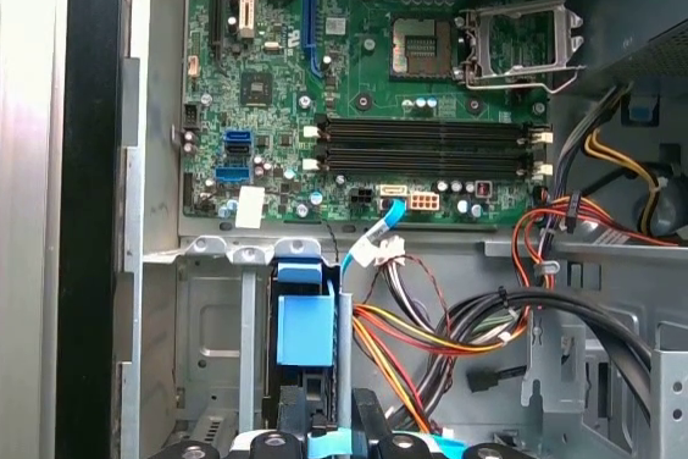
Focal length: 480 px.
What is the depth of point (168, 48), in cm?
29.4
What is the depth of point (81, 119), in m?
0.165
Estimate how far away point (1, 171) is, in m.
0.342
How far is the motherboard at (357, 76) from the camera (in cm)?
31.7
